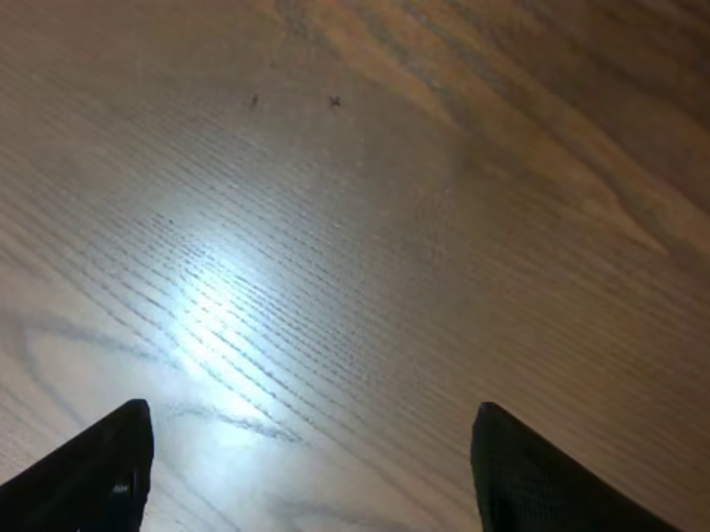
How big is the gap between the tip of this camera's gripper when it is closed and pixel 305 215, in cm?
15.2

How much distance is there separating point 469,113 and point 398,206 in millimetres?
51

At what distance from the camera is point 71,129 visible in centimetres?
23.2

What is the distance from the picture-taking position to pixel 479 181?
0.224 m

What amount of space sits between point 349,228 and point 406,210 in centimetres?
2.8

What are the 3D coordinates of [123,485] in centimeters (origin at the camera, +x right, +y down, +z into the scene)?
(-3.8, 3.6, 7.6)

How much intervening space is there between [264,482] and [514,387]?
0.485 feet

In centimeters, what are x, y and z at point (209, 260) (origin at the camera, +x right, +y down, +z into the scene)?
(-7.5, -0.3, 24.3)

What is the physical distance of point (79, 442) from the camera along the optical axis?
0.072 m

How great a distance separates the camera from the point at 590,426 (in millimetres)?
248

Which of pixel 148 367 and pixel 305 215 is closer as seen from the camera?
pixel 305 215

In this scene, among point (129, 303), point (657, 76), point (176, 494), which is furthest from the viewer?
point (176, 494)

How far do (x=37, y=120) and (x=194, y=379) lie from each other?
159 millimetres

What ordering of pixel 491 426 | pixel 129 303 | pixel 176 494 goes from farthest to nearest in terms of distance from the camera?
pixel 176 494, pixel 129 303, pixel 491 426

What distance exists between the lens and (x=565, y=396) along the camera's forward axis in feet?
0.804

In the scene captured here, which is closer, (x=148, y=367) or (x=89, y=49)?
(x=89, y=49)

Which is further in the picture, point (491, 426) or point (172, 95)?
point (172, 95)

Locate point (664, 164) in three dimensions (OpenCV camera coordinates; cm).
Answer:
(13.3, -4.4, 21.7)

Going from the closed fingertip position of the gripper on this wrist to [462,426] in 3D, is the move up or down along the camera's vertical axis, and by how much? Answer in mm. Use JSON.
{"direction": "down", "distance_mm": 48}

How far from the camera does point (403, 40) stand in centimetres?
21.2

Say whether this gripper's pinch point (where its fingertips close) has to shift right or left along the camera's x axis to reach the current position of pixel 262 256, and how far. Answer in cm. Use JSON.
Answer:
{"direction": "left", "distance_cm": 3.8}

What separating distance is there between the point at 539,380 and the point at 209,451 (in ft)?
0.600

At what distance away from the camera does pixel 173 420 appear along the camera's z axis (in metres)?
0.267

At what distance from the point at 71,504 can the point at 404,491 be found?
234mm

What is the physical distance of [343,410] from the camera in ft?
0.842

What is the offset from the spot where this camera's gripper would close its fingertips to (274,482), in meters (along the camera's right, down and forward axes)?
(-0.037, 0.089, 0.176)

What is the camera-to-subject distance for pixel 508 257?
23.1 cm
